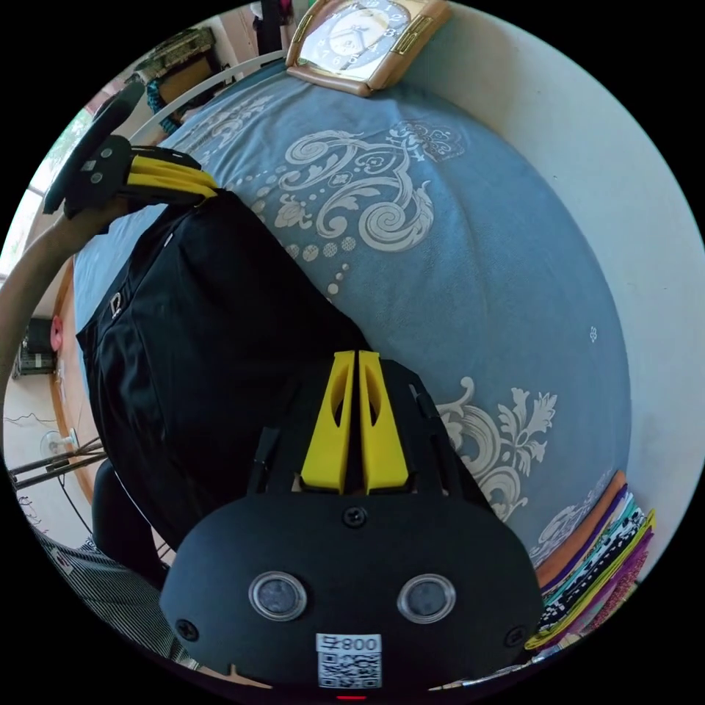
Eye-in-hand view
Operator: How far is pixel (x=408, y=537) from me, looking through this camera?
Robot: 0.040 m
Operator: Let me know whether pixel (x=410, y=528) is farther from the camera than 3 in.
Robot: nope
